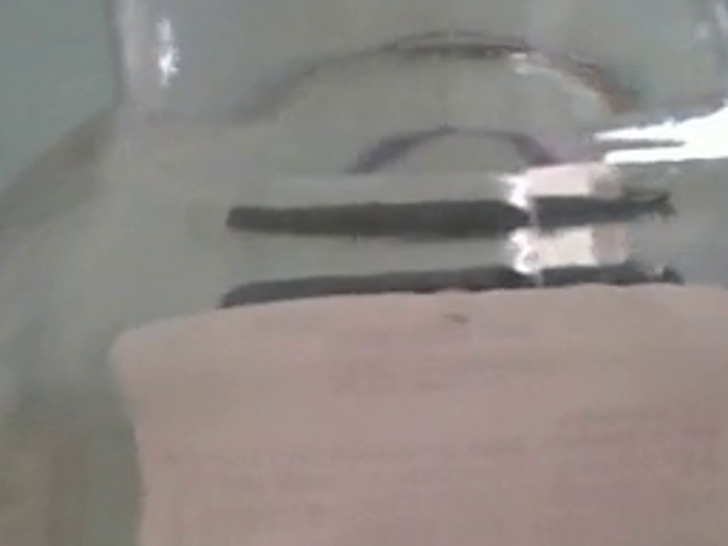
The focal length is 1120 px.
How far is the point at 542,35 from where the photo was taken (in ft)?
0.208

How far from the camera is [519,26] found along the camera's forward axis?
2.49 inches

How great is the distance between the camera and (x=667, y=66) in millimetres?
64

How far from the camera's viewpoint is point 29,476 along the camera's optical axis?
58 mm

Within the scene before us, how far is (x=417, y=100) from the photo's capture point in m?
0.063

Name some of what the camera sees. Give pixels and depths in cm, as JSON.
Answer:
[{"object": "bottle", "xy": [448, 533], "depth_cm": 5.5}]

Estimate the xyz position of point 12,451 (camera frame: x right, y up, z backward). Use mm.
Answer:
(-18, -9, -58)

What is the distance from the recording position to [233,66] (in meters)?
0.066

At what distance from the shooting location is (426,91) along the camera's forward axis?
63 mm

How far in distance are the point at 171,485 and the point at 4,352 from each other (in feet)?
0.041

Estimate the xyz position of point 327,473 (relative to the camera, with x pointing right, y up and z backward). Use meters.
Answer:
(-0.002, -0.010, -0.055)

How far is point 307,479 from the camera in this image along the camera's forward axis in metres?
0.055
